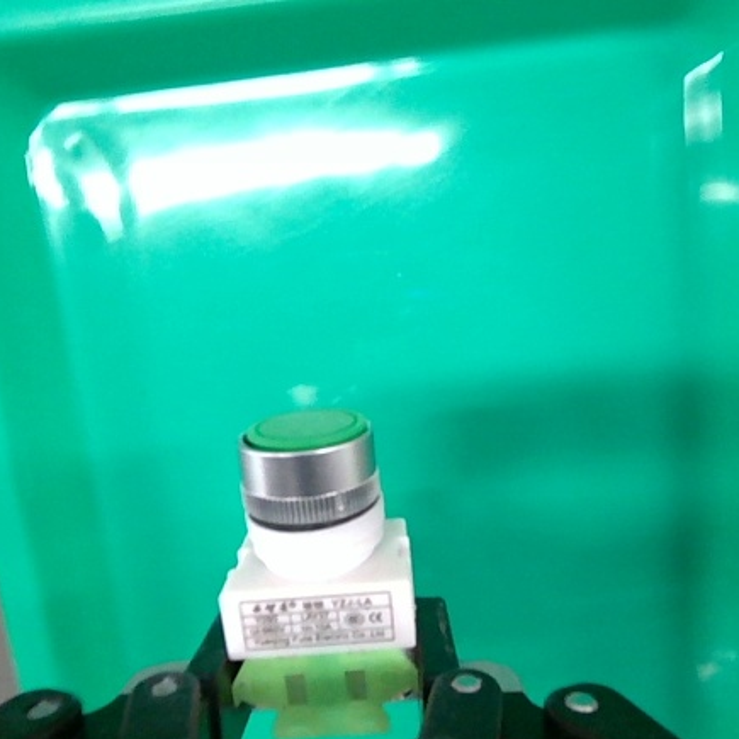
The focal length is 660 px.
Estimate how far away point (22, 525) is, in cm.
21.5
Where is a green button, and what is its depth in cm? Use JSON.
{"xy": [296, 432], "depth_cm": 13.9}
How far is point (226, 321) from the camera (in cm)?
22.1
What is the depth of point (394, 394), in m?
0.223
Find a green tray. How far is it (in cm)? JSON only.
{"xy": [530, 233], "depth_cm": 20.9}
